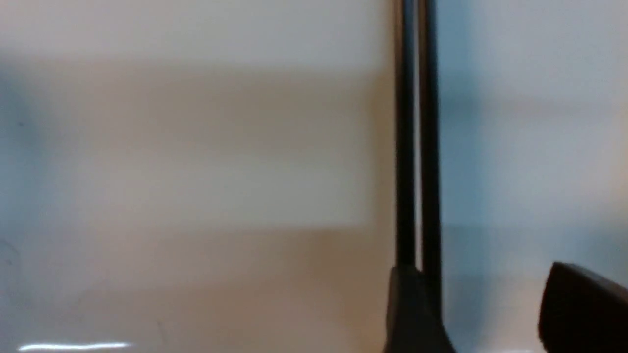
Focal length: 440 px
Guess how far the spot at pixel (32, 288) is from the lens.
158 mm
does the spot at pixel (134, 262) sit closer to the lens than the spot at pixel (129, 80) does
no
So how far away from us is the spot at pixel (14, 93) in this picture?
133 mm
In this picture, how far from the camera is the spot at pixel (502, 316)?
189 mm
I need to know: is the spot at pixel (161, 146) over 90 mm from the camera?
yes
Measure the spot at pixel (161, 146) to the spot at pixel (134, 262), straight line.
46 mm
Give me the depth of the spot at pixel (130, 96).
138 mm
